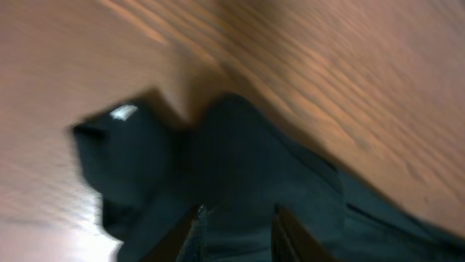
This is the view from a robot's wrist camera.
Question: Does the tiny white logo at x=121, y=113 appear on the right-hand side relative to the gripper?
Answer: no

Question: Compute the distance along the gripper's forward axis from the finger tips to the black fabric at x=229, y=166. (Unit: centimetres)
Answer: 12.1

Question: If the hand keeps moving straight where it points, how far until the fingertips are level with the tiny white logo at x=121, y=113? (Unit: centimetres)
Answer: 12.0

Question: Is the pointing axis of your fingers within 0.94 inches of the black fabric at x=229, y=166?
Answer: no

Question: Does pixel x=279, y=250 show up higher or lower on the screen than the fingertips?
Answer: lower

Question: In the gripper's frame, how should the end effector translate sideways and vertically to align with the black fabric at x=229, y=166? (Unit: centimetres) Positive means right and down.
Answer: -0.4, 5.9

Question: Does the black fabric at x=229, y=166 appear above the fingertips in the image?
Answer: yes

